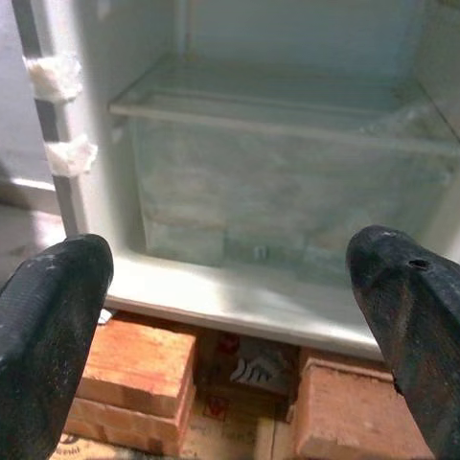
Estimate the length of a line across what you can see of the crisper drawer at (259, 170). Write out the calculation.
Physical span ≈ 34.8 cm
Opposite edges: (136, 156), (441, 191)
Apparent span = √((441 − 136)² + (191 − 156)²) = 307 px
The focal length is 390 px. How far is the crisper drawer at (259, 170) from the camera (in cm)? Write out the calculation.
Depth = focal length × physical span ÷ apparent span = 390 × 34.8 ÷ 307 = 44.2 cm
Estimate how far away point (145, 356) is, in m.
0.508
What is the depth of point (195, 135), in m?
0.444
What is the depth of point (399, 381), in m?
0.079
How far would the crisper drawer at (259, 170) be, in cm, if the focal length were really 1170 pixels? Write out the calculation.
Depth = focal length × physical span ÷ apparent span = 1170 × 34.8 ÷ 307 = 132.6 cm
